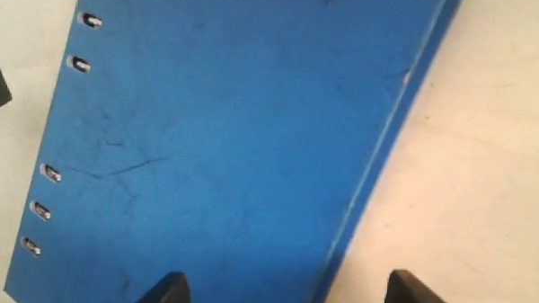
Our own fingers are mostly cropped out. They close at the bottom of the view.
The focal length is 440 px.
Prompt: find the forward offset of the binder at (224, 148) from the fingertips along the gripper's axis
Response: 4.8 cm.

Prompt: Figure out whether the binder at (224, 148) lies left or right of the hand.
Response: Left.

Prompt: What vertical jog, in the gripper frame, puts the fingertips in line with the binder at (224, 148)?
Response: 3.0 cm up.

